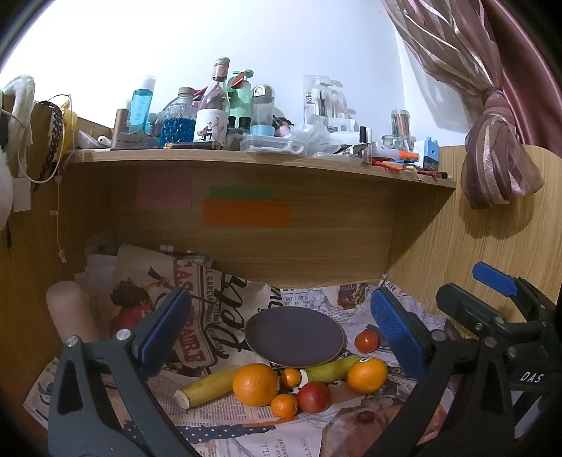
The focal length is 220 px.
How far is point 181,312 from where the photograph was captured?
0.090 metres

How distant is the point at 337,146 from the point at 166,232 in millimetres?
417

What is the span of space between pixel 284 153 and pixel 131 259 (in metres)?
0.338

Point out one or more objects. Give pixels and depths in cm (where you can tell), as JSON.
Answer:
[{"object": "tomato", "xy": [366, 341], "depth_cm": 34.0}, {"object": "yellow banana", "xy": [206, 385], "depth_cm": 22.0}, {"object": "greenish banana", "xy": [332, 367], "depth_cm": 28.0}, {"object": "pale cylinder", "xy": [68, 316]}, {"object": "red apple", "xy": [313, 397], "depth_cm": 21.5}, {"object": "dark round plate", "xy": [294, 341], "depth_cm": 38.1}]

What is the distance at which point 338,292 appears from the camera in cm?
57.3

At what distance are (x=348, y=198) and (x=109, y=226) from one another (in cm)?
62.1

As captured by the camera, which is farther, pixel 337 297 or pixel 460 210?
pixel 337 297

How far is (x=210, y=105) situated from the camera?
275 mm

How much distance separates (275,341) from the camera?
0.374 m

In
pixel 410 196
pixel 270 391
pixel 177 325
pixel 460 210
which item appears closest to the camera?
pixel 177 325

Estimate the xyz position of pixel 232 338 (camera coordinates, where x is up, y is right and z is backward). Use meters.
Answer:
(-0.218, -0.095, -0.375)

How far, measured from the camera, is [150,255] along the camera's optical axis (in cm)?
35.4

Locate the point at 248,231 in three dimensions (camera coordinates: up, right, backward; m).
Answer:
(-0.011, -0.077, -0.507)

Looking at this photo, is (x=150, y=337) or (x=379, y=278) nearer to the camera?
(x=150, y=337)

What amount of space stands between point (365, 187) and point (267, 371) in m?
0.487

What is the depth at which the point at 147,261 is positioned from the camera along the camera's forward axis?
34.7 cm

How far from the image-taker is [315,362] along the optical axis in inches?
12.09

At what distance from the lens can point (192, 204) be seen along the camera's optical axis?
18.36 inches
